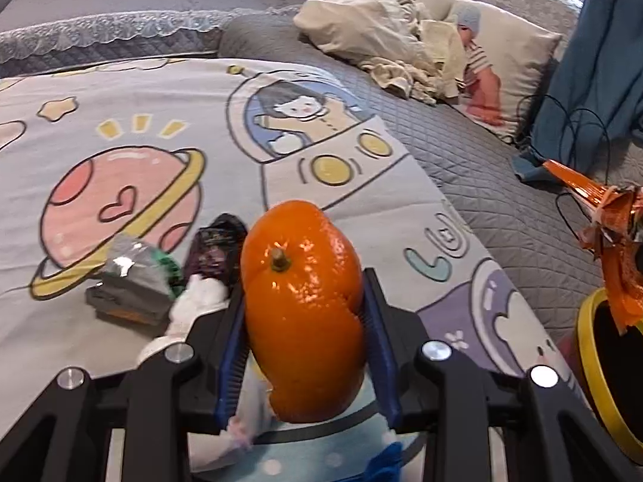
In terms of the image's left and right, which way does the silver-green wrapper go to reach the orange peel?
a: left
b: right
b: right
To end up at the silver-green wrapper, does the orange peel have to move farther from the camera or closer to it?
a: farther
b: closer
a: farther
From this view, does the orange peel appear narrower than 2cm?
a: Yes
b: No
b: No
